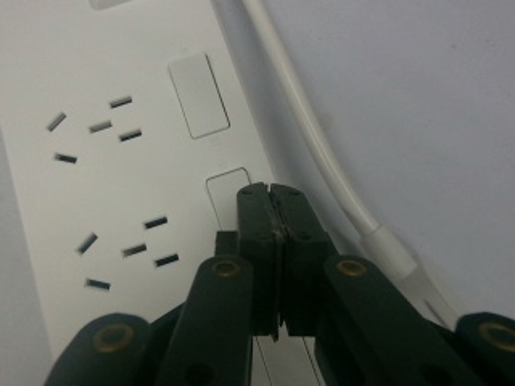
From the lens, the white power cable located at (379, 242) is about 11.1 cm away.
